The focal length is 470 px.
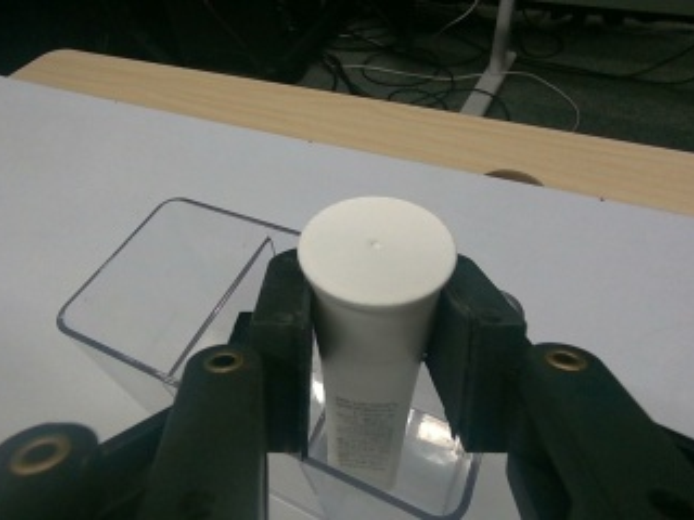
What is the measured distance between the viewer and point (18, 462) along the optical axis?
2.08 inches

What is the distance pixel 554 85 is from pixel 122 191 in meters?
1.542

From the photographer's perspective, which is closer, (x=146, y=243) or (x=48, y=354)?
(x=146, y=243)

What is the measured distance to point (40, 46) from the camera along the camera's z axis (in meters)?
1.202

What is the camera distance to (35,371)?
0.244 meters

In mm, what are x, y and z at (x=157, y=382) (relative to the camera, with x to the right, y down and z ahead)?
(-55, 35, 133)

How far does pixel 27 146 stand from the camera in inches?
15.04

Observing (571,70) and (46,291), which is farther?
(571,70)

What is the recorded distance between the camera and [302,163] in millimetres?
341

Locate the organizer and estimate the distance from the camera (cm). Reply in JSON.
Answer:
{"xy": [150, 302], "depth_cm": 17.4}

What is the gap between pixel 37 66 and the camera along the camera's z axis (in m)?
0.522

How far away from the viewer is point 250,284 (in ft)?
0.517

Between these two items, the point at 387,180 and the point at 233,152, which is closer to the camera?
the point at 387,180

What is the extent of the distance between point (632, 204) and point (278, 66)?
56.47 inches

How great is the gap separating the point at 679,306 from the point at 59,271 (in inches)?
13.91

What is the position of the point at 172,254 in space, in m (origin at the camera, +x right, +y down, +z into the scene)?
(-0.066, -0.002, 0.176)

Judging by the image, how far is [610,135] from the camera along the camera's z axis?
4.464 feet

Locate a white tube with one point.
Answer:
[376,326]

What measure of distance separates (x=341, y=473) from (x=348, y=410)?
0.058ft
